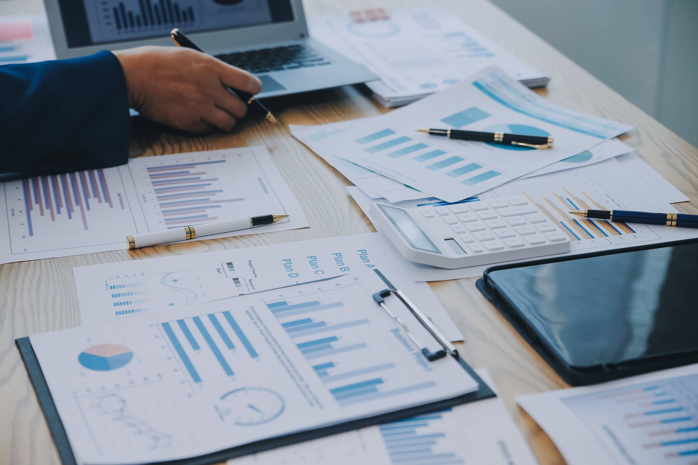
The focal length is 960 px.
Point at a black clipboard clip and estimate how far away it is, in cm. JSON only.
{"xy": [422, 320], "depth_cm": 71.5}
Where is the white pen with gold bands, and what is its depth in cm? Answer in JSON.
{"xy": [200, 230], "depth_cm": 81.7}
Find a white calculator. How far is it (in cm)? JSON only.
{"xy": [470, 231], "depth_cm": 80.8}
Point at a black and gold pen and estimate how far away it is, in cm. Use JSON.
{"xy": [493, 137], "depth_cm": 96.3}
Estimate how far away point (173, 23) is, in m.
1.139
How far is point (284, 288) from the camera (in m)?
0.745
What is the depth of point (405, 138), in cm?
98.0
